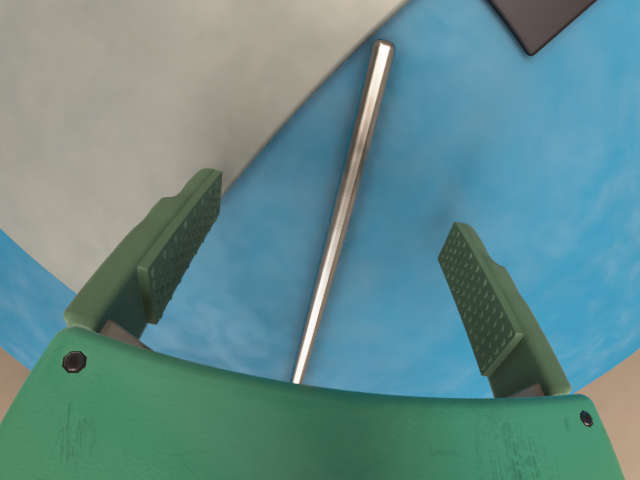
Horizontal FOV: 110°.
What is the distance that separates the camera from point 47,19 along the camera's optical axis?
0.346 ft

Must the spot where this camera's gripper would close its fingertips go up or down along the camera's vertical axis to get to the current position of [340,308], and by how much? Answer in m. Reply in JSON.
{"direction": "down", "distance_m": 0.054}

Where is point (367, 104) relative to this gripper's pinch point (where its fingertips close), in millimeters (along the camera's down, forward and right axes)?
(-45, -18, 11)

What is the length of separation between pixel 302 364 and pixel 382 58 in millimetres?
199

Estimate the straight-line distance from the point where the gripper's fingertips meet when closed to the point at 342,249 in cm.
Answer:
3.2

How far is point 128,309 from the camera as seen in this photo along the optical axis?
0.245ft

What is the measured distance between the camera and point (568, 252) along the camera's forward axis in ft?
0.586

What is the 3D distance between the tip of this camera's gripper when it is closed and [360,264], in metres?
0.054

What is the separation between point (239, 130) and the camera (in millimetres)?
144

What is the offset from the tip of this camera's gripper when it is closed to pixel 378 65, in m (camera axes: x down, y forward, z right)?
(-0.059, -0.028, 0.015)

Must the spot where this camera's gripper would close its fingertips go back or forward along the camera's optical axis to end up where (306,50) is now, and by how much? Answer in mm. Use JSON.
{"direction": "back", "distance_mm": 23}

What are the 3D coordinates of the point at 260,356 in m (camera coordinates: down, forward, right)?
(0.092, 0.249, -0.047)

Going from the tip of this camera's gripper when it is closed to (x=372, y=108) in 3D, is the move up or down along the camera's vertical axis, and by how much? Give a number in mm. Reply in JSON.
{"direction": "up", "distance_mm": 44}

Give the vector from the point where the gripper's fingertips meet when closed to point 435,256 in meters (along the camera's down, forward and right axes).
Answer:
(0.020, 0.040, 0.059)

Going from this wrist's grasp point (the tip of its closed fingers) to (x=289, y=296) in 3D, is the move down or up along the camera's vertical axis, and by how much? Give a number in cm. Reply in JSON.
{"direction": "down", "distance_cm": 4.6}

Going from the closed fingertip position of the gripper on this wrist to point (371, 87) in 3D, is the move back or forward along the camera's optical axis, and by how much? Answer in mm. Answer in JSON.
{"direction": "back", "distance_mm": 22}

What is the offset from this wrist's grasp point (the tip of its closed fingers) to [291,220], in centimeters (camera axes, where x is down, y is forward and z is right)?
(0.0, 3.1, -2.3)

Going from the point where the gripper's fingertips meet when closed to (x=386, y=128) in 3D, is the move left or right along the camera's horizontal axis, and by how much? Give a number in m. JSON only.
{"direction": "right", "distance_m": 0.023}
